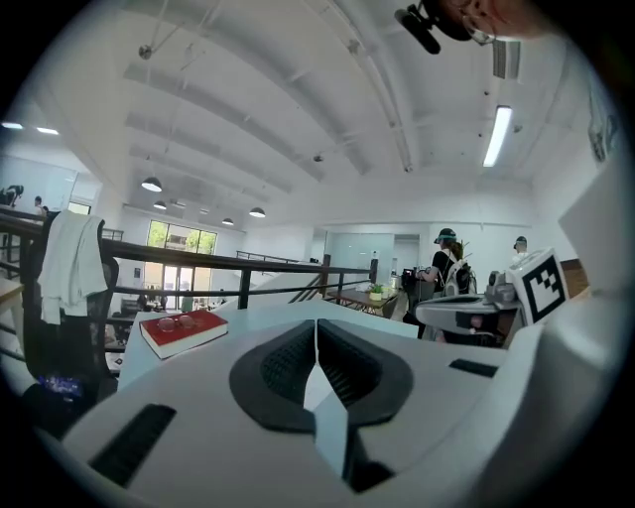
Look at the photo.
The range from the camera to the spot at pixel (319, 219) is 4.7 meters.
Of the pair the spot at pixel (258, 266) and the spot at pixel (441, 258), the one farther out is the spot at pixel (441, 258).
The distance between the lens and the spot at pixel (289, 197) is 5.6 meters.
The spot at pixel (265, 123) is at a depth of 2.6 meters.
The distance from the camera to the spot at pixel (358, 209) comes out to 3.9 meters.
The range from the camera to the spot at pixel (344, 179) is 4.3 meters.
